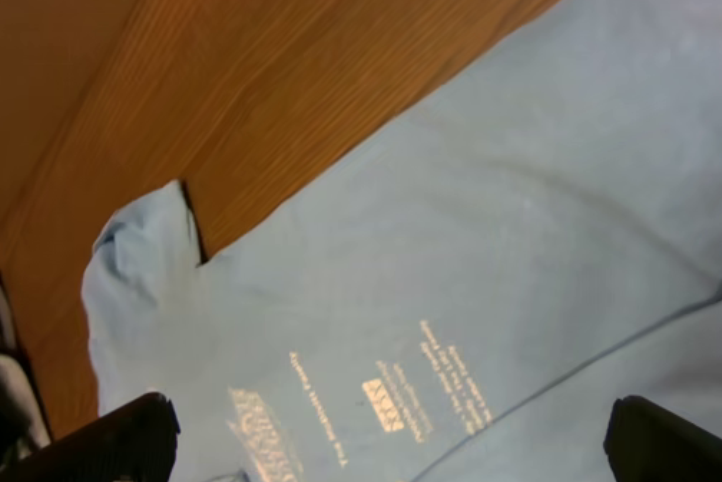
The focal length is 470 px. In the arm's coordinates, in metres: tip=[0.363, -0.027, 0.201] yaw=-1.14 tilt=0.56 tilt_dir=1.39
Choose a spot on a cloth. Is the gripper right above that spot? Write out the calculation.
Cloth: at (539, 238)
Going straight down, the gripper lands at: (550, 271)
Error right in the image ≈ -0.008 m
Error up in the image ≈ 0.019 m
Image right, in the arm's axes = (cos(yaw), sin(yaw)) = (cos(-1.14), sin(-1.14)) = (0.418, -0.909)
Image up, in the arm's axes = (-sin(yaw), cos(yaw)) = (0.909, 0.418)
Move = error right × image right + error up × image up = -0.008 × (0.418, -0.909) + 0.019 × (0.909, 0.418) = (0.014, 0.015) m
New position = tip + move = (0.363, -0.027) + (0.014, 0.015) = (0.377, -0.012) m
Distance to move = √(0.014² + 0.015²) = 0.021 m
Lined up (within 0.02 m)? 0.021 ≥ 0.02, so no
